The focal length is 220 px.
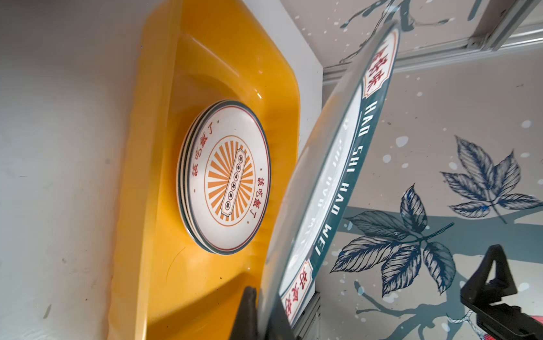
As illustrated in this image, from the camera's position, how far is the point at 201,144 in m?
0.226

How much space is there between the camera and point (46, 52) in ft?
0.453

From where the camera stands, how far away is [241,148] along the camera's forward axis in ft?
0.992

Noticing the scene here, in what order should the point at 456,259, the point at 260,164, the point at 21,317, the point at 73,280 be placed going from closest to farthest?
the point at 21,317 < the point at 73,280 < the point at 260,164 < the point at 456,259

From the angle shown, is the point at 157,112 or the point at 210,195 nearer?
the point at 157,112

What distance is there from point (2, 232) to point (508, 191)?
0.865 metres

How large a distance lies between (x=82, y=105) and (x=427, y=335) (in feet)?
2.952

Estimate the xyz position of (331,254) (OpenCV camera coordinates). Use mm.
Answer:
(208, 277, 778)

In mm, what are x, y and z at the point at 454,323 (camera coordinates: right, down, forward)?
(490, 385, 611)

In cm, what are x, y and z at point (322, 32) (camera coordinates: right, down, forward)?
(13.2, -33.7, 58.5)

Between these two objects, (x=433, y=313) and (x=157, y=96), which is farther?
(x=433, y=313)

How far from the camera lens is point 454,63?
632mm

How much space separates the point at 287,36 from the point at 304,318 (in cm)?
71.2

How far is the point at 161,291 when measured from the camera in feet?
0.716

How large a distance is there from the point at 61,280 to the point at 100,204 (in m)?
0.055

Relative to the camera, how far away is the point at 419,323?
65.1 centimetres

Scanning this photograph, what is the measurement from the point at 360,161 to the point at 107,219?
8.60 inches

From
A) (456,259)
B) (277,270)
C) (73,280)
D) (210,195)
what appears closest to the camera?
(277,270)

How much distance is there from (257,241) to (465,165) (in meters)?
0.606

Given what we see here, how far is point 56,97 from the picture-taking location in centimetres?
14.3

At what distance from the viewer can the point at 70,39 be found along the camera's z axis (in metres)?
0.149

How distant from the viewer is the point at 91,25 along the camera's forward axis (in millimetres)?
161

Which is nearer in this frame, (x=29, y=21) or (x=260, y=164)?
(x=29, y=21)
